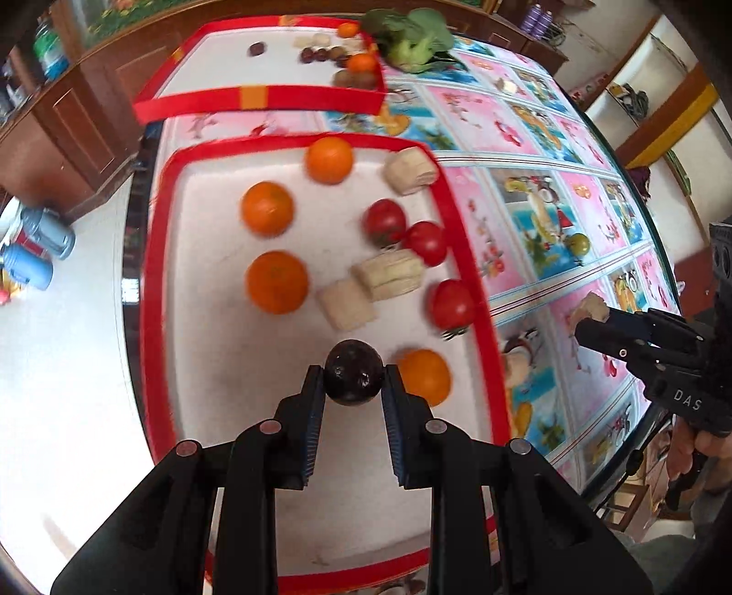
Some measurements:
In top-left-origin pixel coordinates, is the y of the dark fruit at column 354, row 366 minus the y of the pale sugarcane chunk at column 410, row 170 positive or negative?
positive
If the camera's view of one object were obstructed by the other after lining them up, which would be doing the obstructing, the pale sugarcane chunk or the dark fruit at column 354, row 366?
the dark fruit
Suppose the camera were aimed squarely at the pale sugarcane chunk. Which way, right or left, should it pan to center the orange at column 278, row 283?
left
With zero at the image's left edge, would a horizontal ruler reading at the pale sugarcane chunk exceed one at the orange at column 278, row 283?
yes
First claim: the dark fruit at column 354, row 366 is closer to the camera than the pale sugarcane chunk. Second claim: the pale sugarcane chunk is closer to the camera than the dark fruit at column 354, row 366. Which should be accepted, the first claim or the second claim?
the first claim
